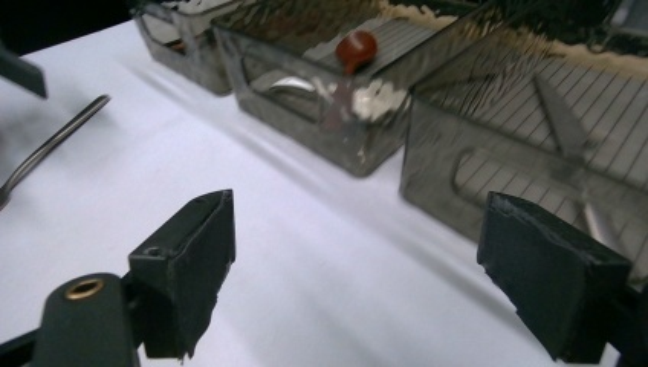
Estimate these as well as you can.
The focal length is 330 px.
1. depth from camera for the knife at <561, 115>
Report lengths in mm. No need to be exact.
approximately 257 millimetres
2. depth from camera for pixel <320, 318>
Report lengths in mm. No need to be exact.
approximately 165 millimetres
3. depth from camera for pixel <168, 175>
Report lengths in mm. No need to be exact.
approximately 250 millimetres
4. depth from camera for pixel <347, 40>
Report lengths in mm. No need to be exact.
approximately 336 millimetres
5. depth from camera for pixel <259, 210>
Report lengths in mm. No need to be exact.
approximately 218 millimetres
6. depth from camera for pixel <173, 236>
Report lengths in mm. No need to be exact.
approximately 68 millimetres
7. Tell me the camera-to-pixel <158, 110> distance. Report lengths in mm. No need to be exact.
approximately 314 millimetres
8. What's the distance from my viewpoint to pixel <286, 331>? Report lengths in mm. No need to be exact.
approximately 163 millimetres
